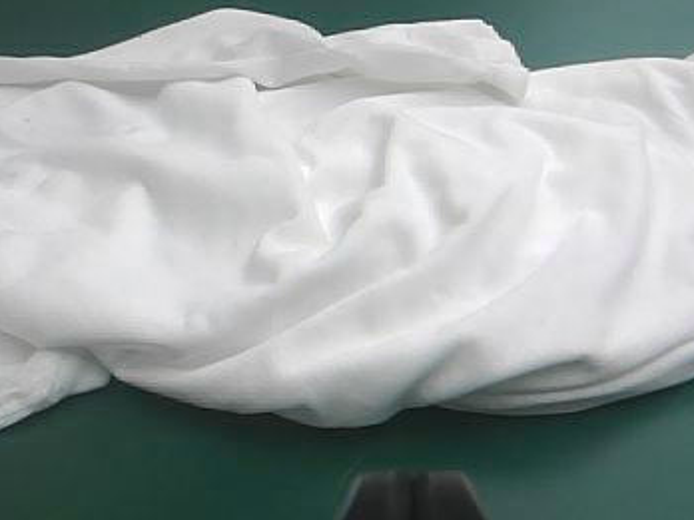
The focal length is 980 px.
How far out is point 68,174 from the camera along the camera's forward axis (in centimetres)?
43.6

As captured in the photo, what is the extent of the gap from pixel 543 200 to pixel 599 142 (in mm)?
47

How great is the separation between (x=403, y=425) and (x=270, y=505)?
0.179 ft

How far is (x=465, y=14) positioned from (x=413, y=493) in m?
0.492

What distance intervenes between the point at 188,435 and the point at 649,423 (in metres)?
0.161

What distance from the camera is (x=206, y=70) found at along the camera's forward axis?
0.500m

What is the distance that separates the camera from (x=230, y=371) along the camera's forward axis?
14.11 inches

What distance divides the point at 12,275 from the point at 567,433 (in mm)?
214

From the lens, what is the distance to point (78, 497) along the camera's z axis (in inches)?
13.15

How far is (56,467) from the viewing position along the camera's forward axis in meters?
0.344

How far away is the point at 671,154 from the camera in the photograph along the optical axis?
0.414 m

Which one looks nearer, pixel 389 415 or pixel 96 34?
pixel 389 415

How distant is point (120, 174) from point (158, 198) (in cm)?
2.7

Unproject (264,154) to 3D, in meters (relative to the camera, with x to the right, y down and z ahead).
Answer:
(-0.035, -0.045, 0.420)

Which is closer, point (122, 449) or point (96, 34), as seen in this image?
point (122, 449)

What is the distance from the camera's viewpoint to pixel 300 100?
1.568 ft

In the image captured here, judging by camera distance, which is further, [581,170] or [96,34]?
[96,34]

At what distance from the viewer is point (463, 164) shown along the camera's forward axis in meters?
0.395

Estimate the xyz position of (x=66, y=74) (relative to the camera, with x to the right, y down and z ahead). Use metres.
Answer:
(-0.144, -0.096, 0.521)

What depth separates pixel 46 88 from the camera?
530 mm

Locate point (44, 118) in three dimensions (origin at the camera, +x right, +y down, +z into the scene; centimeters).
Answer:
(-14.6, -6.9, 49.0)
